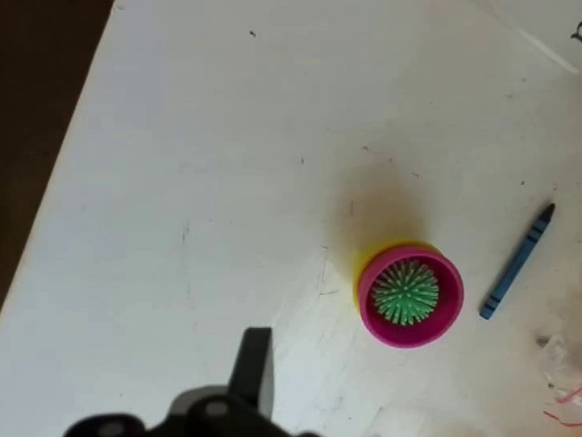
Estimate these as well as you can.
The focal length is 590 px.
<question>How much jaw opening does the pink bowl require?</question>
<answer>5.9 cm</answer>
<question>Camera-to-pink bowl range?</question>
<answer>Somewhere near 34.0 cm.</answer>
